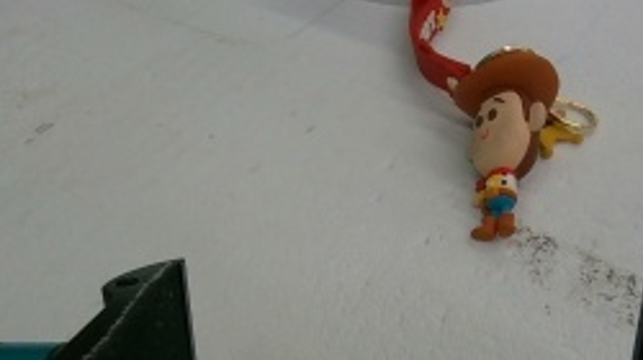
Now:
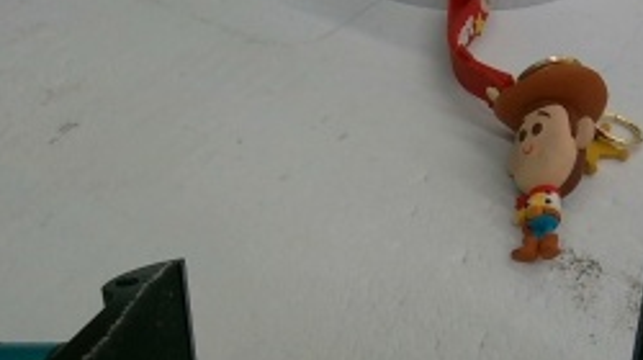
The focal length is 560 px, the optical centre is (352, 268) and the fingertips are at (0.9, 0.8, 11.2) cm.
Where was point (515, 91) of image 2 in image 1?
[472, 79]
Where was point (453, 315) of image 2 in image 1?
[417, 292]
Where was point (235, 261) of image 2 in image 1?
[207, 250]
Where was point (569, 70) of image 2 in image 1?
[522, 59]
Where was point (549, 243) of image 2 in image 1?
[506, 221]
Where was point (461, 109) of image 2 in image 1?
[423, 100]
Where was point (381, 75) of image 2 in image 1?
[348, 71]
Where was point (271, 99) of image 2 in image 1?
[241, 95]
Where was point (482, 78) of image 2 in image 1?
[442, 69]
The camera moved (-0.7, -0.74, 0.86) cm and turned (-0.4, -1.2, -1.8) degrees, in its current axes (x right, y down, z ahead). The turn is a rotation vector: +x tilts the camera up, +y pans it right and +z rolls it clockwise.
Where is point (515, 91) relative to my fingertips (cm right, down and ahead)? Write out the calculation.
Same point in image 1: (472, 79)
Lens distortion: small
With the camera's turn undone = (472, 79) rotated by (0.4, 1.2, 1.8) degrees = (491, 78)
Parallax in x = 491 − 515 = -24 px
Pixels from centre = 491 − 352 = 139 px
Depth = (focal length × move right − pixels from centre × move ahead) ÷ parallax = (560 × (-0.7) − 139 × 0.86) ÷ (-24) = (-392 − 119.54) ÷ (-24) = -511.54 ÷ (-24) = 21.3 cm
Right of the camera = (x − centre x) × depth ÷ focal length = (515 − 352) × 21.3 ÷ 560 = 6.2 cm
Down from the camera = (y − centre y) × depth ÷ focal length = (91 − 268) × 21.3 ÷ 560 = -6.7 cm
Offset = (right, down, depth) − fingertips = (6.2, -6.7, 21.3) − (0.9, 0.8, 11.2) = (5.3, -7.5, 10.1) cm
Would closing now pinch that exact spot? no
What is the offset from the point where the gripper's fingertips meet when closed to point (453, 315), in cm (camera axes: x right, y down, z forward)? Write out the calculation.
Same point in image 1: (417, 292)
Lens distortion: small
With the camera's turn undone = (417, 292) rotated by (0.4, 1.2, 1.8) degrees = (428, 290)
Parallax in x = 428 − 453 = -25 px
Pixels from centre = 428 − 352 = 76 px
Depth = (focal length × move right − pixels from centre × move ahead) ÷ parallax = (560 × (-0.7) − 76 × 0.86) ÷ (-25) = (-392 − 65.36) ÷ (-25) = -457.36 ÷ (-25) = 18.3 cm
Right of the camera = (x − centre x) × depth ÷ focal length = (453 − 352) × 18.3 ÷ 560 = 3.3 cm
Down from the camera = (y − centre y) × depth ÷ focal length = (315 − 268) × 18.3 ÷ 560 = 1.5 cm
Offset = (right, down, depth) − fingertips = (3.3, 1.5, 18.3) − (0.9, 0.8, 11.2) = (2.4, 0.7, 7.1) cm
Would closing now pinch that exact spot? no
